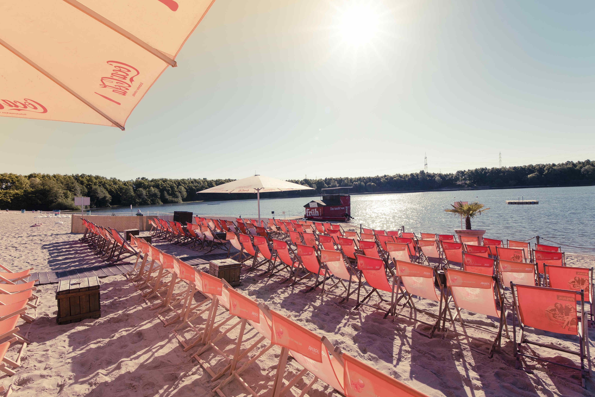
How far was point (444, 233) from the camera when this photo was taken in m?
15.8

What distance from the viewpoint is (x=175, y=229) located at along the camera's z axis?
873 cm

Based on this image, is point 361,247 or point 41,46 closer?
point 41,46

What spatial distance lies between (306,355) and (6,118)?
3.85 meters

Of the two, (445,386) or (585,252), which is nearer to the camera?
(445,386)

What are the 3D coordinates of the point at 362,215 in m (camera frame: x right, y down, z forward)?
(8.91, 2.37, 36.59)

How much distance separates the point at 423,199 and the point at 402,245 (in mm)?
73938

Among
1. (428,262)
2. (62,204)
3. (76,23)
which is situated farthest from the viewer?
(62,204)

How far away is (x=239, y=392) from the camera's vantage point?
203 cm

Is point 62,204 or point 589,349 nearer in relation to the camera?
point 589,349

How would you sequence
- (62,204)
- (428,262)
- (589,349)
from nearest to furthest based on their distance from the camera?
(589,349)
(428,262)
(62,204)

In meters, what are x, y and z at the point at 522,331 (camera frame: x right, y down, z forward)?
(2.02, 1.20, 2.40)

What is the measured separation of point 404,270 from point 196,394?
244 centimetres

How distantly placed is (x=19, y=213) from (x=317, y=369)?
34205 mm

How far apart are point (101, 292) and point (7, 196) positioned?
6223cm

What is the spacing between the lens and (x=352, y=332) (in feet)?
10.1

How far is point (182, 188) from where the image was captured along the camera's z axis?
233 ft

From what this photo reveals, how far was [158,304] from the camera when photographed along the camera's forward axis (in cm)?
373

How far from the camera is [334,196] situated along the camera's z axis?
2181cm

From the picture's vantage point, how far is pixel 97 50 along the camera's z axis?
74.5 inches

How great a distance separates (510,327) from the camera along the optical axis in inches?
124

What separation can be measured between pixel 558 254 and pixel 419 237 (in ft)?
25.9

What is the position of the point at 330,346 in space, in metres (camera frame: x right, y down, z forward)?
(0.16, 0.70, 1.27)
